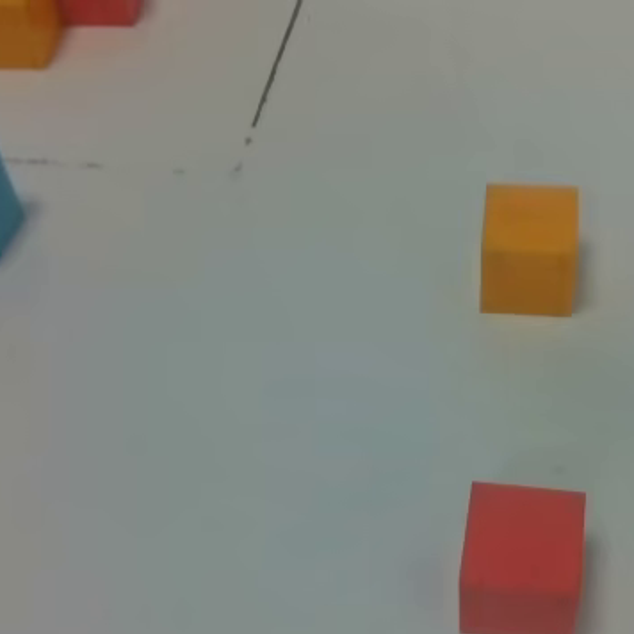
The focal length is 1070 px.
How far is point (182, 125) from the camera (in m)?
0.509
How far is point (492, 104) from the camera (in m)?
0.517
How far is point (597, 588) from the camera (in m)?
0.363
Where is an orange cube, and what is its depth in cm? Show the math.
Location: (529, 253)
Opposite edges: (528, 314), (532, 188)
Span in the image = sqrt((532 - 528)^2 + (314 - 188)^2) = 126 px
Actual span: about 5.0 cm
Distance from the camera = focal length * actual span / span in the image = 1070 * 5.0 / 126 = 42.5 cm
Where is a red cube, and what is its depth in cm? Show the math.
Location: (522, 560)
Opposite edges: (464, 556), (582, 570)
Span in the image = sqrt((582 - 464)^2 + (570 - 556)^2) = 119 px
Actual span: about 3.7 cm
Distance from the camera = focal length * actual span / span in the image = 1070 * 3.7 / 119 = 33.3 cm
